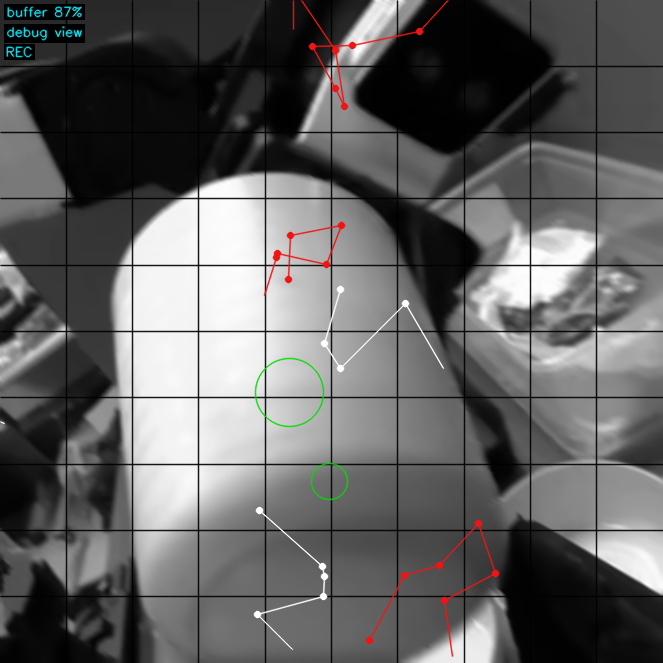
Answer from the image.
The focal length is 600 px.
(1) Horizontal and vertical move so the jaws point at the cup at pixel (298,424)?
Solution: right by 0.3 in, then up by 1.1 in
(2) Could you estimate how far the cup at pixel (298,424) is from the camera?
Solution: approx. 3.0 in
